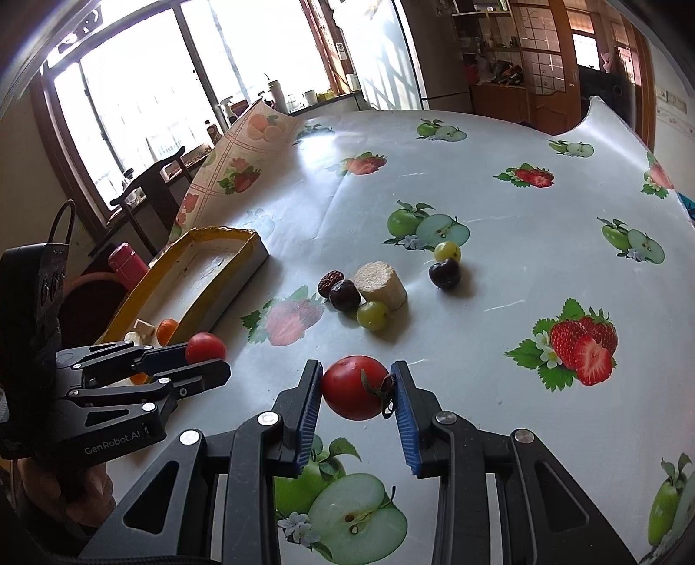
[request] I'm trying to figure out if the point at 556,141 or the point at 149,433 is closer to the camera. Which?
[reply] point at 149,433
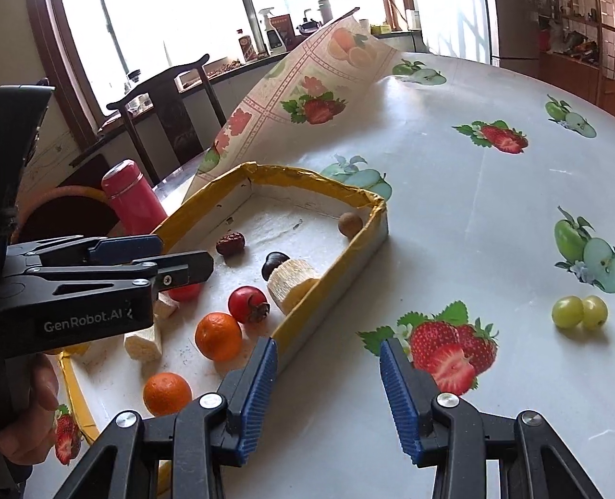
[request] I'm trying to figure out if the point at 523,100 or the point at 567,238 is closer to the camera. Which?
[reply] point at 567,238
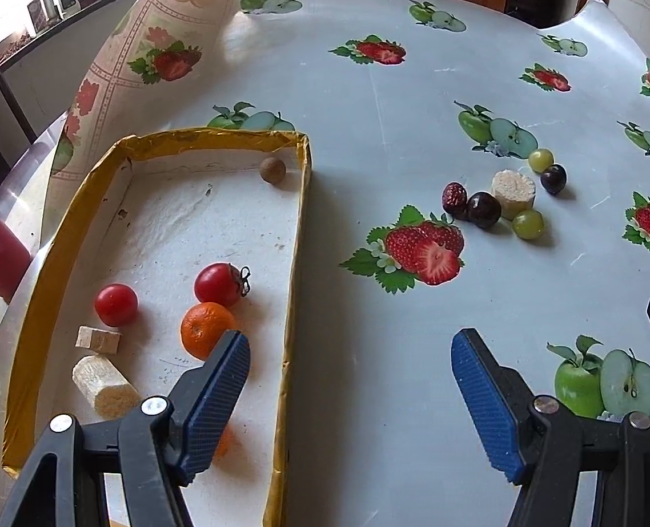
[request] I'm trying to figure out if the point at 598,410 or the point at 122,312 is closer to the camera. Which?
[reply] point at 598,410
